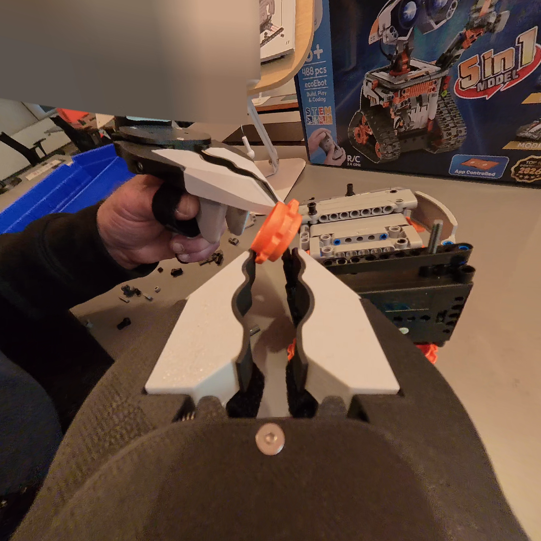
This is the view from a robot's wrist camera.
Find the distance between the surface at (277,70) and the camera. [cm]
The surface at (277,70) lies at roughly 28.0 cm from the camera.

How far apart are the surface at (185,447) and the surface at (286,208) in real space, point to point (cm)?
The actual distance between the surface at (185,447) and the surface at (286,208) is close to 11.3 cm.

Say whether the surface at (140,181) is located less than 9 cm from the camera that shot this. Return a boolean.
false

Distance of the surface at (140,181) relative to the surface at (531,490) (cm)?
The distance of the surface at (531,490) from the surface at (140,181) is about 33.4 cm.

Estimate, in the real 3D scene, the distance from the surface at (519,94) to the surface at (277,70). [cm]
distance from the surface at (519,94) to the surface at (277,70) is roughly 24.4 cm

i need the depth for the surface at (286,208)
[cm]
Relative to the camera, the surface at (286,208) sits at a depth of 13.3 cm.

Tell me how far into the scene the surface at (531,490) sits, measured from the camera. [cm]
In camera coordinates, the surface at (531,490) has a depth of 13.5 cm.

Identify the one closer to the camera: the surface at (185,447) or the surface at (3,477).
Weighing the surface at (185,447) against the surface at (3,477) for camera distance, the nearer is the surface at (185,447).

